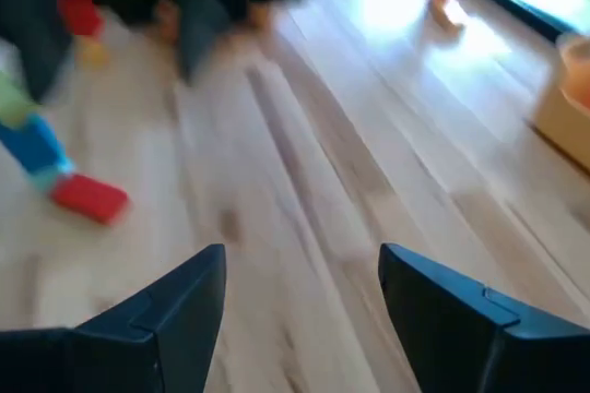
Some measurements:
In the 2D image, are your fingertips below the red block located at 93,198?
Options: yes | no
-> yes
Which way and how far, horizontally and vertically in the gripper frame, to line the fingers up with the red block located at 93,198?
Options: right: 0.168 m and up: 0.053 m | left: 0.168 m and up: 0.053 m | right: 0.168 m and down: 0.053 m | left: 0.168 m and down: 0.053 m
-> left: 0.168 m and down: 0.053 m
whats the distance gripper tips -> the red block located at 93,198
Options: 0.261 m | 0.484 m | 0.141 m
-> 0.261 m
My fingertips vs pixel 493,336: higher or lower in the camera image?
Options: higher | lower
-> higher
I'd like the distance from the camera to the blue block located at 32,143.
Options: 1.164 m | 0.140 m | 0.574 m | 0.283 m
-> 0.283 m
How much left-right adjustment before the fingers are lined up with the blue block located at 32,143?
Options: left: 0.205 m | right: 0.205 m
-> left: 0.205 m
